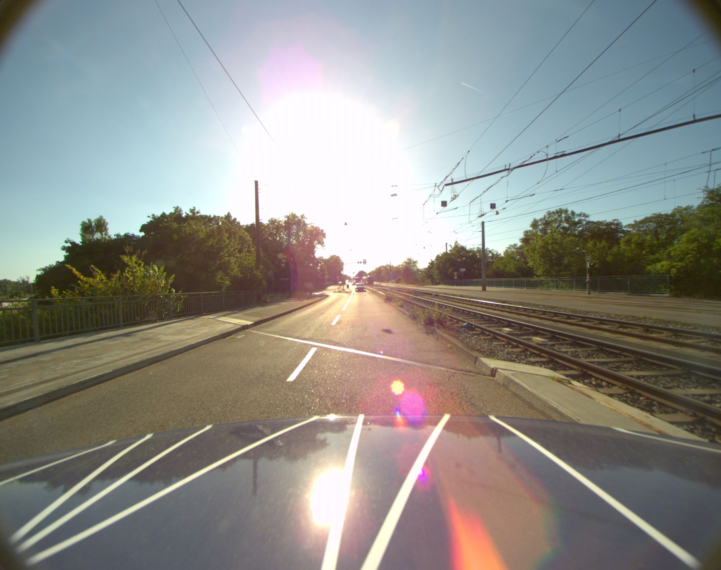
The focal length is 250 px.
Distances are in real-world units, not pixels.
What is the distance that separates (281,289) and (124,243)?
36.7 metres

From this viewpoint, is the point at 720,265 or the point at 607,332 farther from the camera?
the point at 720,265

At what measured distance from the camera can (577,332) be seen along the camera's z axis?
302 inches

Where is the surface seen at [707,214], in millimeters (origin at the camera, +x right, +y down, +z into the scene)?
(40855, -8619, 29935)

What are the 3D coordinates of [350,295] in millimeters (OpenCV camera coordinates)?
(-1522, 992, 34181)

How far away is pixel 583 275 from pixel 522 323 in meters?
22.5

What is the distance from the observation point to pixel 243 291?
66.6 ft

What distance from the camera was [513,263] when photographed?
1919 inches

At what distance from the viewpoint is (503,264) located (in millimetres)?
54253

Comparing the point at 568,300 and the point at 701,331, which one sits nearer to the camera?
the point at 701,331

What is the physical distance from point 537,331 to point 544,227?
55454 mm

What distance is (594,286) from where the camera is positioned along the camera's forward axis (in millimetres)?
23524

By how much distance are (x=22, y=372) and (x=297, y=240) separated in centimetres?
5190

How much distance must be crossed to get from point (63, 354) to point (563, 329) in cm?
1340

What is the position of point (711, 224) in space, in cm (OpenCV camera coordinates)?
(4134, -744, 2991)

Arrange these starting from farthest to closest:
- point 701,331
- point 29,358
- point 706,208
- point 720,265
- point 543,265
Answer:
point 706,208
point 543,265
point 720,265
point 701,331
point 29,358

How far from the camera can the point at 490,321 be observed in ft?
32.5

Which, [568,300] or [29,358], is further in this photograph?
[568,300]

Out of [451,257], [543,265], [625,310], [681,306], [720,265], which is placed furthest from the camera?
[451,257]

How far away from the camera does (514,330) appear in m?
8.24

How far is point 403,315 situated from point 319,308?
8161mm

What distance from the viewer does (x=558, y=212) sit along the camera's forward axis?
4791 cm

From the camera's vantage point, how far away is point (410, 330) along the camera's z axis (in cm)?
906
